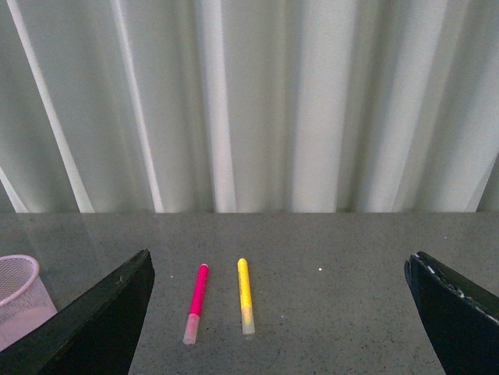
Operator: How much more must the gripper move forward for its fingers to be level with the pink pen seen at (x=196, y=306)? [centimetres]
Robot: 21.4
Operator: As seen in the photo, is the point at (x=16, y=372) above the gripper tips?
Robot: no
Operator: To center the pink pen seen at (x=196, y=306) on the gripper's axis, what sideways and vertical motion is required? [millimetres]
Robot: left 82, down 282
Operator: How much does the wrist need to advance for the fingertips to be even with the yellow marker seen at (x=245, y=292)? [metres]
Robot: 0.239
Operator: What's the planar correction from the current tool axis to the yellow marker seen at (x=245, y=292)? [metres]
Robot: left 0.016, down 0.281
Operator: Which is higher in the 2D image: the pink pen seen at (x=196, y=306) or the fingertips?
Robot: the fingertips
